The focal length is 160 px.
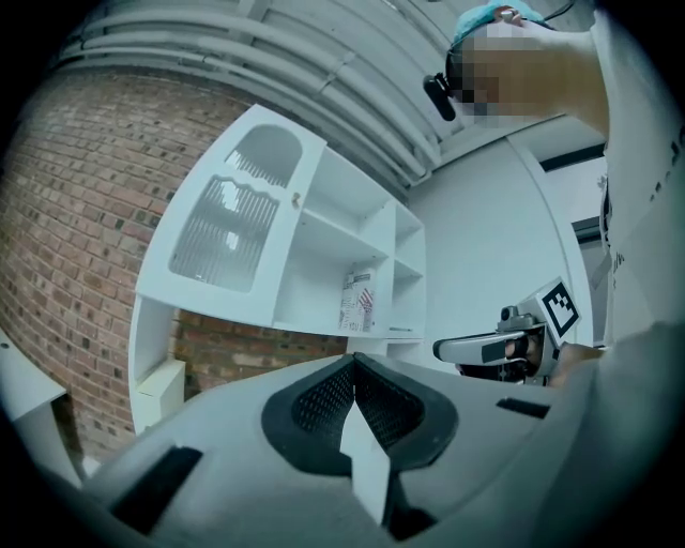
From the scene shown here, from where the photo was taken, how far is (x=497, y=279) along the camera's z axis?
71.7 centimetres

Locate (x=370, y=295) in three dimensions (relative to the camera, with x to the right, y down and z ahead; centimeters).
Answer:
(9.0, 8.7, 62.1)

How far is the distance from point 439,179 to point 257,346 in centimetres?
175.9

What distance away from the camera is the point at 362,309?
61.0 cm

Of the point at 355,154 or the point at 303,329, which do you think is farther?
the point at 355,154

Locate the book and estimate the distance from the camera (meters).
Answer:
[359, 302], 0.638 meters

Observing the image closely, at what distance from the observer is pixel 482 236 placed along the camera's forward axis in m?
0.841

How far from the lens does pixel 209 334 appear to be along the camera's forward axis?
454mm

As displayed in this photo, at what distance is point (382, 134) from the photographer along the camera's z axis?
34.78 inches

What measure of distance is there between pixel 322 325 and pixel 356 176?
0.660 meters

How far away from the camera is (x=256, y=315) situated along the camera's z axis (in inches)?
12.03

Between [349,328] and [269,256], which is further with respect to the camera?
[349,328]

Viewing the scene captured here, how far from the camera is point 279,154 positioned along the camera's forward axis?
39.0 centimetres

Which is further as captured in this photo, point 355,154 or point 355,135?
point 355,154

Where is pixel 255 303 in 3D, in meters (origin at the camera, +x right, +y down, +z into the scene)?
(-0.193, 0.063, 0.309)

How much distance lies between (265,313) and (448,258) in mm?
1112

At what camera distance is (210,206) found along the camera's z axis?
277 millimetres

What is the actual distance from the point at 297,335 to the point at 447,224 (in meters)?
1.221
